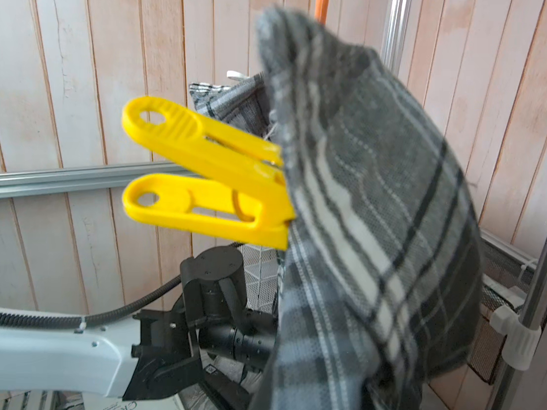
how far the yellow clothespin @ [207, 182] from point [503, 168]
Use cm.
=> 65.0 centimetres.
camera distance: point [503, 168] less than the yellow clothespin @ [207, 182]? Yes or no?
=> No.
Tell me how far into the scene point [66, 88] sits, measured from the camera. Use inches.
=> 22.3 inches.
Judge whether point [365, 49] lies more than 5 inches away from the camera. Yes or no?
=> No.
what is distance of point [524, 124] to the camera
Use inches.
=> 20.5 inches.
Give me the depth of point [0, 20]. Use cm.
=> 50.5 centimetres.
